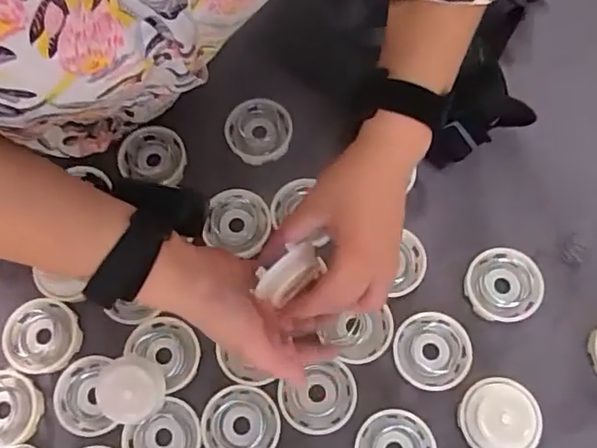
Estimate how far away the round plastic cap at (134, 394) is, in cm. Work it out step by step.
Endpoints: (95, 391), (165, 391)
Real span ≈ 5.5 cm
Span in the image = 165 - 95 = 70 px
Focal length ≈ 560 px
Distance = focal length * real span / span in the image = 560 * 5.5 / 70 = 44.0 cm
